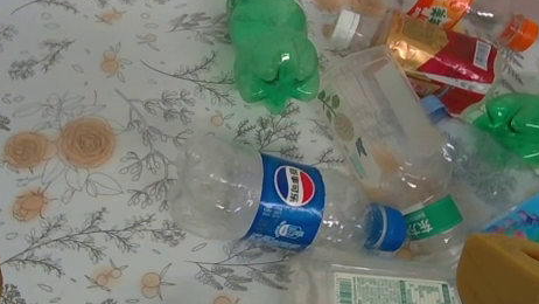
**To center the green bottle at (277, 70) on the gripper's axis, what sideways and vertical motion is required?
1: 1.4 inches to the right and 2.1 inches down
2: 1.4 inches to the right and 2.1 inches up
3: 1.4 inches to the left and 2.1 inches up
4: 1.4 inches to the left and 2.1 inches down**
1

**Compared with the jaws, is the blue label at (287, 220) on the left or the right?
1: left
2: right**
2

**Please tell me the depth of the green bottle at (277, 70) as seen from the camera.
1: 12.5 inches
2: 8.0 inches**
1

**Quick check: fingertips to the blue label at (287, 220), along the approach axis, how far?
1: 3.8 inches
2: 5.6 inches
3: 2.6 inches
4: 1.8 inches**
2

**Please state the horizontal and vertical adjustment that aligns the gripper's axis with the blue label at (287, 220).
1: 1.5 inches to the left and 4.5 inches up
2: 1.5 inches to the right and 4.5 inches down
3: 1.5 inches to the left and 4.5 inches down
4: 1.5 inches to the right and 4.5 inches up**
2

